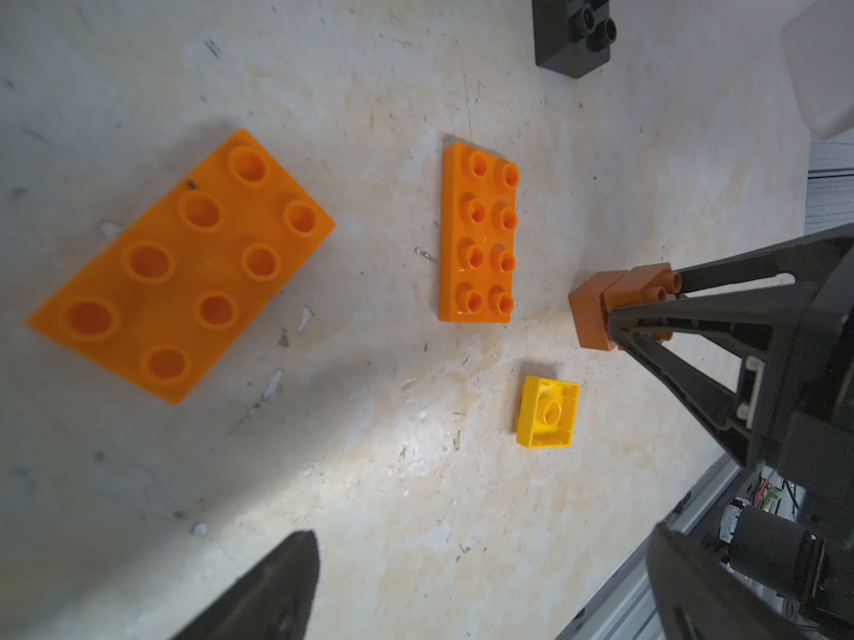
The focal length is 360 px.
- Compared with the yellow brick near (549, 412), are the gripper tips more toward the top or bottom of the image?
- Bottom.
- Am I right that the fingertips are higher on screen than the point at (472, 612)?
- Yes.
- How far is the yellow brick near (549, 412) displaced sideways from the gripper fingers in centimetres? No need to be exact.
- 4 cm to the right.
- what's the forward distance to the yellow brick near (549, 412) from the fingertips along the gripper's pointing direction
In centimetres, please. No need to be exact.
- 8 cm.
